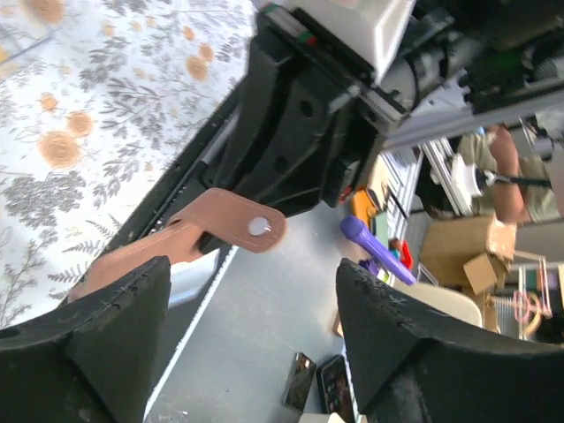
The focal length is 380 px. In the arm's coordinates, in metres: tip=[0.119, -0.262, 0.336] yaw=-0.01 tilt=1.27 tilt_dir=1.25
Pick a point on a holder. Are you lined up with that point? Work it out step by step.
Holder: pixel (15, 26)
Going straight down, the gripper lands at: (16, 296)
Gap right in the image: about -0.048 m
Gap up in the image: about 0.285 m
Image right, in the arm's axes = (cos(yaw), sin(yaw)) = (cos(-0.01), sin(-0.01)) = (1.000, -0.010)
Image up, in the arm's axes = (-sin(yaw), cos(yaw)) = (0.010, 1.000)
Move = gap right * image right + gap up * image up = -0.048 * (1.000, -0.010) + 0.285 * (0.010, 1.000) = (-0.045, 0.285) m
Target = tip + move = (0.119, -0.262) + (-0.045, 0.285) = (0.074, 0.023) m
Length of the move = sqrt((-0.045)^2 + 0.285^2) = 0.289 m
Lined up (within 0.02 m)? 0.289 >= 0.02, so no
